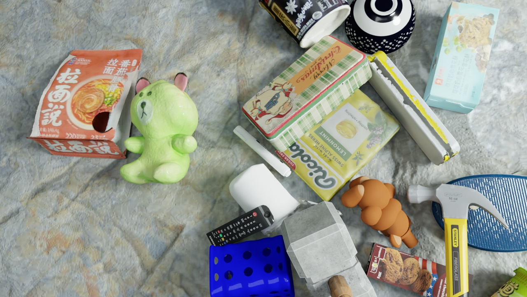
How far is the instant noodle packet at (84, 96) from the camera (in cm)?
72.7
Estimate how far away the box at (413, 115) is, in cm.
61.1
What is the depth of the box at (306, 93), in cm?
63.1
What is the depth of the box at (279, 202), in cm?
60.6
